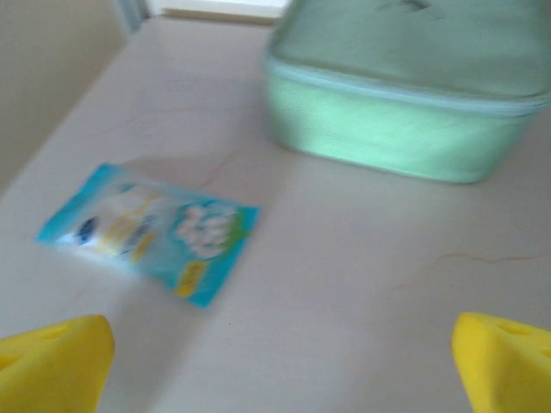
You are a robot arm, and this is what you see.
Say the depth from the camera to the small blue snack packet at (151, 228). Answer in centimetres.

27.8cm

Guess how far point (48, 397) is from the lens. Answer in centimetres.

7.0cm

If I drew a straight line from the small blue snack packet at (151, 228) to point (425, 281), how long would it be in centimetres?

22.2cm

